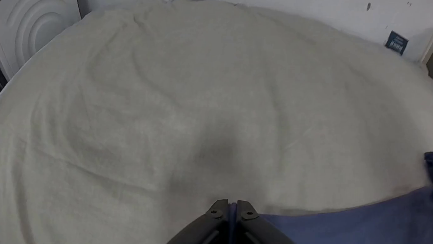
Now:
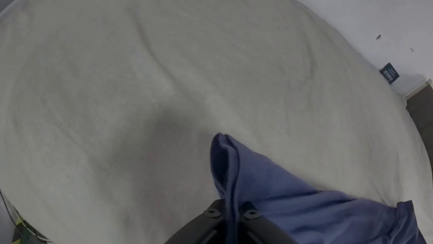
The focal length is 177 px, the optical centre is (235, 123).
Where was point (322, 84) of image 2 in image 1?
[312, 163]
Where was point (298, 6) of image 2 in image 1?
[258, 14]
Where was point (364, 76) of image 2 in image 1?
[376, 71]
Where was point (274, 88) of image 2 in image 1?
out of view
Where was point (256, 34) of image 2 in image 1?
[158, 127]
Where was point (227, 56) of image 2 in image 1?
[100, 221]
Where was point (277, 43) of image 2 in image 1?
[201, 125]
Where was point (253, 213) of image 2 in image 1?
on the gripper
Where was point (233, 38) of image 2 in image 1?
[112, 168]
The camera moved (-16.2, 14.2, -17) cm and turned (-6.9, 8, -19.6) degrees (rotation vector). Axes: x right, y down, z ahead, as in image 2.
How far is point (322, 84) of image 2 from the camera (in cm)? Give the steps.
In image 1: (312, 163)
Lens distortion: too large to triangulate
Depth by eye ~ 38.7 cm
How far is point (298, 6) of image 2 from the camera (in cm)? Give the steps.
In image 1: (258, 14)
Lens distortion: too large to triangulate
Depth by eye ~ 72.6 cm
